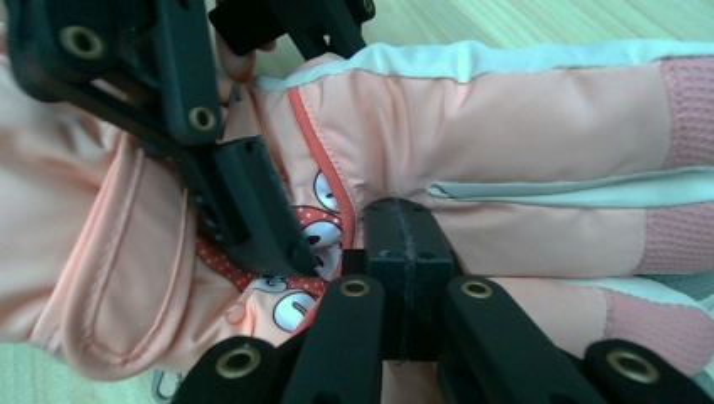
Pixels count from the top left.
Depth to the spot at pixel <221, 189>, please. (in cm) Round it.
9
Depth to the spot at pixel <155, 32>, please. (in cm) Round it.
7
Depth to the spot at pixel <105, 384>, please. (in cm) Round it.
12
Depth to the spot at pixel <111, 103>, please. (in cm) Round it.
7
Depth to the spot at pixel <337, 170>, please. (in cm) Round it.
11
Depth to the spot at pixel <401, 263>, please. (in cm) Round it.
7
